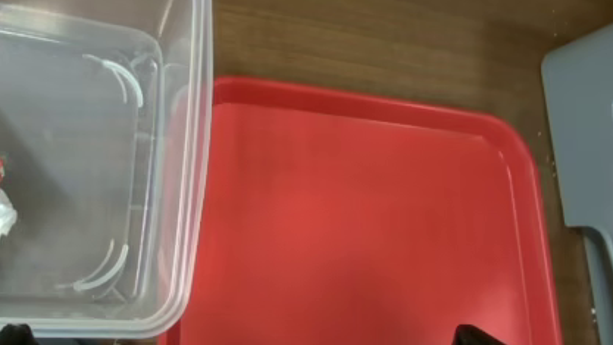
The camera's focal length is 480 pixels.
What distance separates point (510, 13) from the camera in mm? Answer in JSON. -> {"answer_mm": 473}
I'm checking: point (412, 314) further than 500 millimetres from the camera? Answer in JSON. -> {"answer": false}
Estimate depth: point (535, 326). (Unit: mm) Answer in JSON. -> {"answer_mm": 383}
